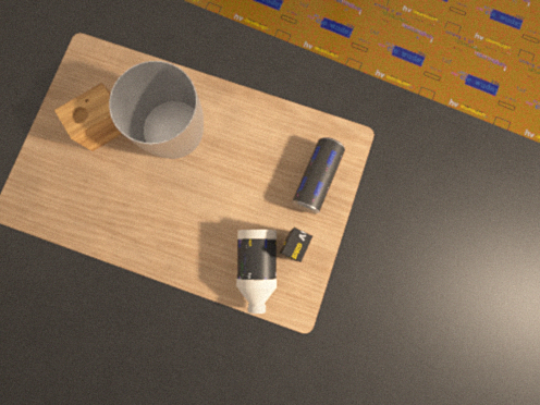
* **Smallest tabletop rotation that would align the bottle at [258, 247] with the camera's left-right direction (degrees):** 90
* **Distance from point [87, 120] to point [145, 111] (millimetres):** 106
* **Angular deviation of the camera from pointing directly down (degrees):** 9
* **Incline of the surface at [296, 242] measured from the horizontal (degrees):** 0
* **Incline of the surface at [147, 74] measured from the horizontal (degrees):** 89
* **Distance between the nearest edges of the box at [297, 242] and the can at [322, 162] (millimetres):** 44
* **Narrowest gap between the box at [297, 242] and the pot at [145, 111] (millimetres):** 228
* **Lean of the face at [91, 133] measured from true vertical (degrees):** 1
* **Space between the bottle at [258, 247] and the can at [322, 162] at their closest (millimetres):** 57
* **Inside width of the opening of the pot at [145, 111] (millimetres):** 136
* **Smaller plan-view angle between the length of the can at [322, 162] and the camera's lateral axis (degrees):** 67
